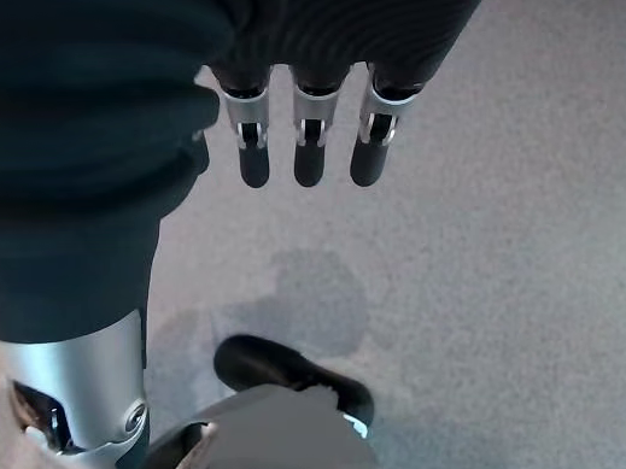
Prompt: What's the distance to point column 224, row 241 from the camera position?
Response: 49.6 centimetres.

Prompt: From where this photo was taken, how far away is point column 468, row 204?
Response: 50.9 centimetres.

Prompt: Tell me the distance from the viewpoint to point column 142, row 294.
Response: 8.7 centimetres.

Prompt: Tell me the distance from the viewpoint to point column 516, row 200.
Response: 51.1 centimetres.

